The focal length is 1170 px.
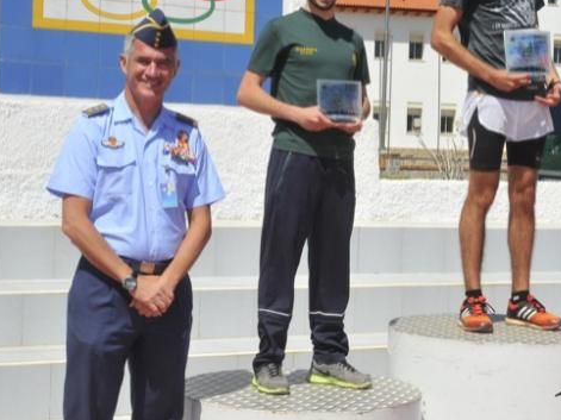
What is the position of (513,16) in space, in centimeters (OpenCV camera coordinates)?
(108, -90, 534)

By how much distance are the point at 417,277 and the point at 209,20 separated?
2518mm

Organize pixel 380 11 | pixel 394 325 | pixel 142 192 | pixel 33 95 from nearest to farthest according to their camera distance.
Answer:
1. pixel 142 192
2. pixel 394 325
3. pixel 33 95
4. pixel 380 11

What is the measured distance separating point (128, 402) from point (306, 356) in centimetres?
106

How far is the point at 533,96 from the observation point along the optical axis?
5.33 m

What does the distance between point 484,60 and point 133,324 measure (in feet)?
6.80

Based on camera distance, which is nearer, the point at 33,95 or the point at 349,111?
the point at 349,111

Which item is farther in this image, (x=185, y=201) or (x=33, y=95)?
(x=33, y=95)

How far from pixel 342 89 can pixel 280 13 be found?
14.4 feet

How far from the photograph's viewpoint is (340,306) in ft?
16.7

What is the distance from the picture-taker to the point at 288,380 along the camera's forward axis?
205 inches

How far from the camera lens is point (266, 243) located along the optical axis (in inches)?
195

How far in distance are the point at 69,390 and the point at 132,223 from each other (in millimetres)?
673

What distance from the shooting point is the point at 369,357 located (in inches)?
280

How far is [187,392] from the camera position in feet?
16.1

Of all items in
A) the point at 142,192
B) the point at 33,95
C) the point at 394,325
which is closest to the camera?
the point at 142,192

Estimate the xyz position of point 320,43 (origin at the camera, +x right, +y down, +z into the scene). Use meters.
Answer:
(0.17, -0.71, 5.00)

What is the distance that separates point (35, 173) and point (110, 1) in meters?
1.36

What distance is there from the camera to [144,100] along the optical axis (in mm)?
4513

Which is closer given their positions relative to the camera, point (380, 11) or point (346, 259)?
point (346, 259)

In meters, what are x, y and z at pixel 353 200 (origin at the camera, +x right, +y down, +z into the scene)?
(0.32, -0.04, 5.15)

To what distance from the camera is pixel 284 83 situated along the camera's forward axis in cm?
503

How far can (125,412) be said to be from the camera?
22.3ft
